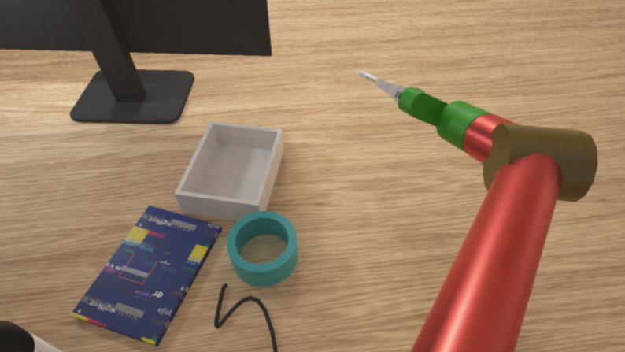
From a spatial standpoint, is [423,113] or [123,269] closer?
[423,113]

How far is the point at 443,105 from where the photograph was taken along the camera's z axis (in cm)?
44.7

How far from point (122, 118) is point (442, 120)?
2.046 ft

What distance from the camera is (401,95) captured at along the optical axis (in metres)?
0.453

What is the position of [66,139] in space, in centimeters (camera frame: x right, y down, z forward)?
(-46.8, -6.9, 75.4)

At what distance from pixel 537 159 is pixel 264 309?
0.385m

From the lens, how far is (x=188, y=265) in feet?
1.877

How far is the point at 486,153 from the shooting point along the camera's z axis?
0.380 meters

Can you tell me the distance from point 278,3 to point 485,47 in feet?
1.863

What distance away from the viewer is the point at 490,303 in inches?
8.68

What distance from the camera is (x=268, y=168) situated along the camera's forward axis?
2.090 feet

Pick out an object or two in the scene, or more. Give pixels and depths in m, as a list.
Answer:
- monitor (122,31): 0.716 m
- bin (231,172): 0.698 m
- book (149,276): 0.562 m

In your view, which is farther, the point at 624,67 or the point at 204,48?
the point at 624,67

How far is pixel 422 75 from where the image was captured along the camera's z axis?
888mm

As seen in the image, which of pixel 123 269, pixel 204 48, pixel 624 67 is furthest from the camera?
pixel 624 67

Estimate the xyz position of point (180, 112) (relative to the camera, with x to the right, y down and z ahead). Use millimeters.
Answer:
(-265, -128, 793)

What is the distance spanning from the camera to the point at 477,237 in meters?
0.267

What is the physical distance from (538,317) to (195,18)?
2.358ft
